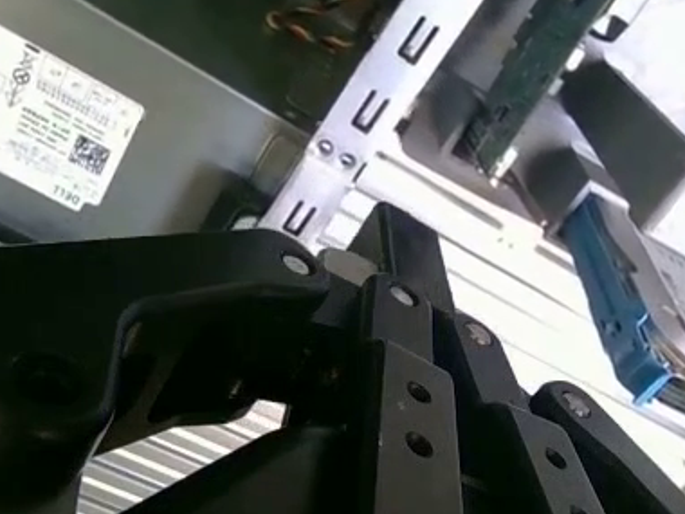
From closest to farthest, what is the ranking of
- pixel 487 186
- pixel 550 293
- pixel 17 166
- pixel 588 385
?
pixel 17 166, pixel 487 186, pixel 550 293, pixel 588 385

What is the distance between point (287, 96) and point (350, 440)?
0.15 m

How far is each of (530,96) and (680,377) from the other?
4.75 inches

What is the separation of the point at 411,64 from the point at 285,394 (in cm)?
10.0

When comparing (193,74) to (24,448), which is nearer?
(24,448)

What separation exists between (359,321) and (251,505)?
4.3 centimetres

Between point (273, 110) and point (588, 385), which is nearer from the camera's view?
point (273, 110)

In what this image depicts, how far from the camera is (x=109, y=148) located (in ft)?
0.70

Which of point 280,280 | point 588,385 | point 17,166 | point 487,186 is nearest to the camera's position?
point 280,280

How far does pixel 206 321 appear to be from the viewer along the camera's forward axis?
98 mm

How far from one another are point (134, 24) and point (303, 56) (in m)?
0.08

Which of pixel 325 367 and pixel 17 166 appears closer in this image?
pixel 325 367

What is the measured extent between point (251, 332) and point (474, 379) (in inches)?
1.35

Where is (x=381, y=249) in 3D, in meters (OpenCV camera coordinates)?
(0.008, -0.001, 0.142)

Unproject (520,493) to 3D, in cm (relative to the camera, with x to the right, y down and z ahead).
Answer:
(2.1, 2.8, 8.4)

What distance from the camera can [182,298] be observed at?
93 mm

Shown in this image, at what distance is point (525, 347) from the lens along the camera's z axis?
1.432 feet

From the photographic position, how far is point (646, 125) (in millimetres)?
276

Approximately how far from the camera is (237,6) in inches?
10.45

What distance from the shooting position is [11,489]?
69 millimetres

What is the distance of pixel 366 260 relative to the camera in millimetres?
140

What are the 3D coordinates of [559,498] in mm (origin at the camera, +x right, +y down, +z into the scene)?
(25, 28, 82)

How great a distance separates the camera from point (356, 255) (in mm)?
140
